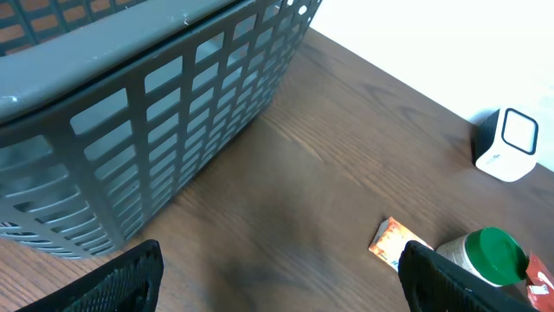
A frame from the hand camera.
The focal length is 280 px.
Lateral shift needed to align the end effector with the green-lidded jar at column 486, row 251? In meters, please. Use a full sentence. The lateral shift required before the jaws line up with the green-lidded jar at column 486, row 251 is 0.244 meters right.
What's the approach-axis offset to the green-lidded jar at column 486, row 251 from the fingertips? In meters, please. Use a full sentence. To be level with the green-lidded jar at column 486, row 251, the gripper must still advance 0.175 meters.
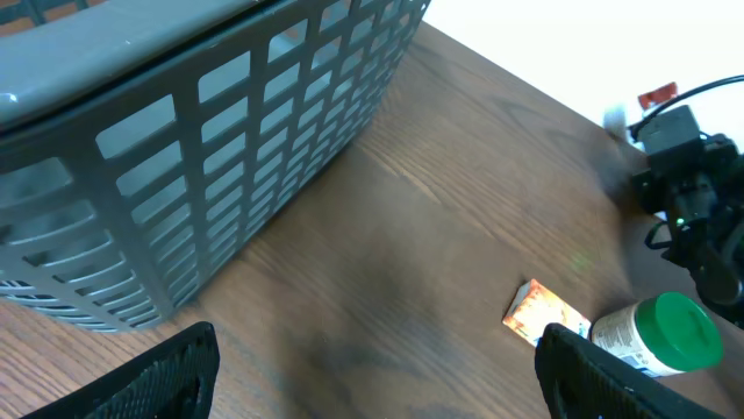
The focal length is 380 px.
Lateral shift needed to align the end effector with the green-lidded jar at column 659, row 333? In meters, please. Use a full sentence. The lateral shift required before the jaws line up with the green-lidded jar at column 659, row 333 is 0.248 meters right.
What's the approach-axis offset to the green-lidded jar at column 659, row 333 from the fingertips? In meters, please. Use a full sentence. To be level with the green-lidded jar at column 659, row 333, the gripper must still advance 0.175 meters.
